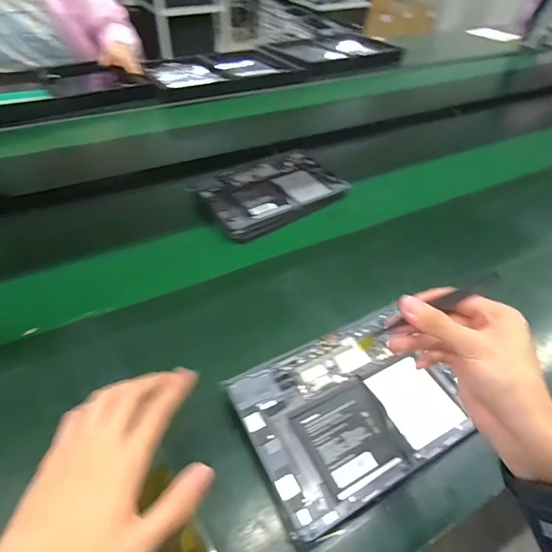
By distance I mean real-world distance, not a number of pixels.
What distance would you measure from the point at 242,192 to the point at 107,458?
0.498m

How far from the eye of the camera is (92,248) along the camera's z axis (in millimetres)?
827

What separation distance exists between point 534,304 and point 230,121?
0.982 metres

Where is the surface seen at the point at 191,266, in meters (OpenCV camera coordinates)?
(-0.148, -0.016, 0.651)

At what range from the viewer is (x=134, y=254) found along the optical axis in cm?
60.3

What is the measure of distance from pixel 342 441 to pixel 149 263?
41.2cm

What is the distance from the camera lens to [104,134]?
102.5 cm

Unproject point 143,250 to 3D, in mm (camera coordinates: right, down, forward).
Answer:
(-216, -42, 611)

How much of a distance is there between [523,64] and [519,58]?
3.0cm

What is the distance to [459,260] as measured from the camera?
0.606m

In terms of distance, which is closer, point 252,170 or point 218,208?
point 218,208

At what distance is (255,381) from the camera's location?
1.349ft

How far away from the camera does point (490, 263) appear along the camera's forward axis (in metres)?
0.620

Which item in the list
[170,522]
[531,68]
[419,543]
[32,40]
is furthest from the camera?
[531,68]

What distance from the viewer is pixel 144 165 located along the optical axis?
123.6cm

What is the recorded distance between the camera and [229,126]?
119.4cm

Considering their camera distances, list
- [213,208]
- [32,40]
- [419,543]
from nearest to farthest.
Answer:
[419,543], [213,208], [32,40]

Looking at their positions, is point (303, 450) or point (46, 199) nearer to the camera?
point (303, 450)

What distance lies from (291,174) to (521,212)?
17.84 inches

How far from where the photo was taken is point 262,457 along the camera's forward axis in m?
0.359

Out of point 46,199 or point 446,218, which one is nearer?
point 446,218

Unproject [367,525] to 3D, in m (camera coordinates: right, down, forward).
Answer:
(0.086, 0.234, 0.350)

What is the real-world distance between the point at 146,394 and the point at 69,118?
927 mm
